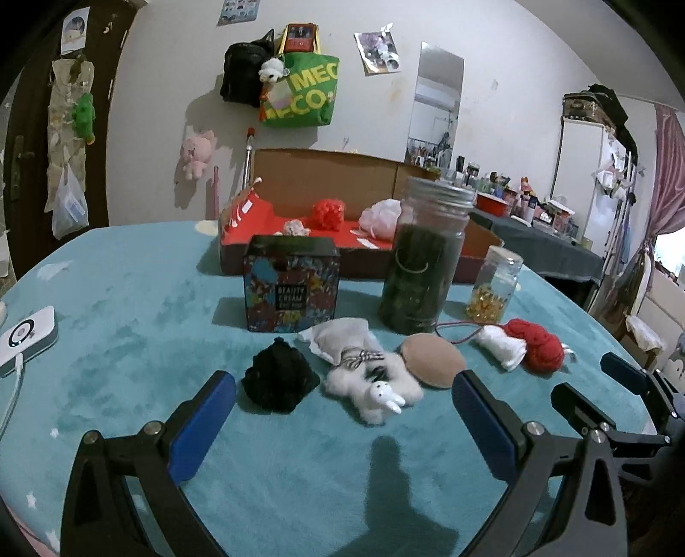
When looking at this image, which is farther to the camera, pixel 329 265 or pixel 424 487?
pixel 329 265

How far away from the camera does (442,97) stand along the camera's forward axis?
106.8 centimetres

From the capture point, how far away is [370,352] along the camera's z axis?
0.562 ft

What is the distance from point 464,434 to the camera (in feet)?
0.434

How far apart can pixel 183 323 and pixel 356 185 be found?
0.410 metres

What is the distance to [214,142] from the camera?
3.351ft

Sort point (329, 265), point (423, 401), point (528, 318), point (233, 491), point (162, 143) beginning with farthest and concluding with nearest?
point (162, 143)
point (528, 318)
point (329, 265)
point (423, 401)
point (233, 491)

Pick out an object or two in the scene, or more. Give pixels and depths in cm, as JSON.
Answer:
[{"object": "fluffy white plush toy", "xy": [372, 384], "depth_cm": 14.1}]

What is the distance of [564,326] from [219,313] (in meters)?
0.413

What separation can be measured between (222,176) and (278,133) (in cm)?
35.3

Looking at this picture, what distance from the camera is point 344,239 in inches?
15.85

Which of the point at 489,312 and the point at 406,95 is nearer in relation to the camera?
the point at 489,312

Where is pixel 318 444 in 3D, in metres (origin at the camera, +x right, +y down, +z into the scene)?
(-0.013, 0.076, 0.121)

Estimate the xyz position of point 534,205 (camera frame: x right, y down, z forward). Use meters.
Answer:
(1.028, -0.497, 1.073)

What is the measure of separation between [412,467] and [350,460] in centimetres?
3.3

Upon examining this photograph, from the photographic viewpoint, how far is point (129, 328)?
0.163 m

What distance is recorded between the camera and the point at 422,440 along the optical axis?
129mm

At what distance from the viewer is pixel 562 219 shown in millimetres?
1019
